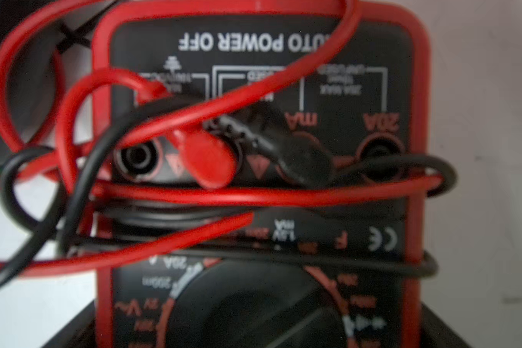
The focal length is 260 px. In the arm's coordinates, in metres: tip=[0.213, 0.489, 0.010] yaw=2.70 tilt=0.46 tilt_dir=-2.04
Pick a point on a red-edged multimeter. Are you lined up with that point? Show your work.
Red-edged multimeter: at (163, 320)
Where the gripper would land: (255, 292)
Gap right in the image ≈ -0.021 m
Gap up in the image ≈ 0.014 m, after correcting for the viewing angle (in raw pixels, the point is below the landing spot)
Image right, in the arm's axes = (cos(yaw), sin(yaw)) = (cos(2.70), sin(2.70)) = (-0.904, 0.427)
Image up, in the arm's axes = (-sin(yaw), cos(yaw)) = (-0.427, -0.904)
Move = gap right · image right + gap up · image up = -0.021 · (-0.904, 0.427) + 0.014 · (-0.427, -0.904) = (0.013, -0.022) m
Goal = tip + move = (0.213, 0.489) + (0.013, -0.022) = (0.226, 0.467) m
Length of the move = √(0.013² + (-0.022)²) = 0.026 m
Lined up (within 0.02 m)? 0.026 ≥ 0.02, so no
